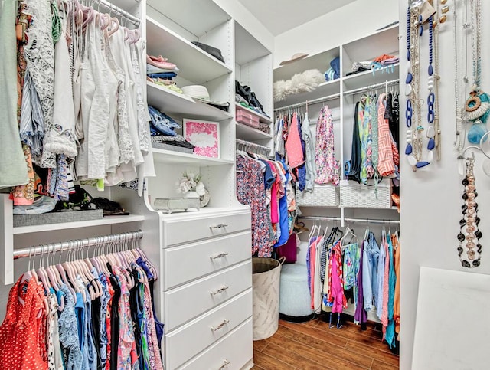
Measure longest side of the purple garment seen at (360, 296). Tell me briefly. Maybe 0.6 meters.
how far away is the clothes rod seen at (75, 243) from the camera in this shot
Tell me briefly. 1.2 meters.
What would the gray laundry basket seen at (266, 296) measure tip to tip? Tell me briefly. It measures roughly 0.6 meters.
